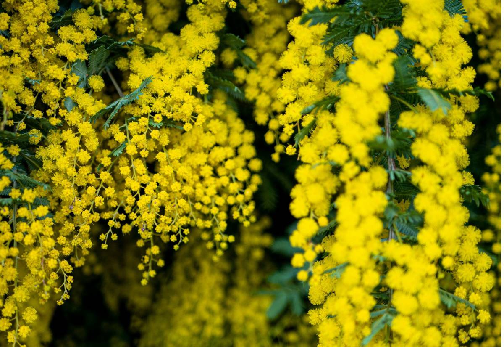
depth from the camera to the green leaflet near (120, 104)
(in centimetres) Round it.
Approx. 36 cm.
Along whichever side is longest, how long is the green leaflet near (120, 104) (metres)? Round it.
Approx. 0.04 m.
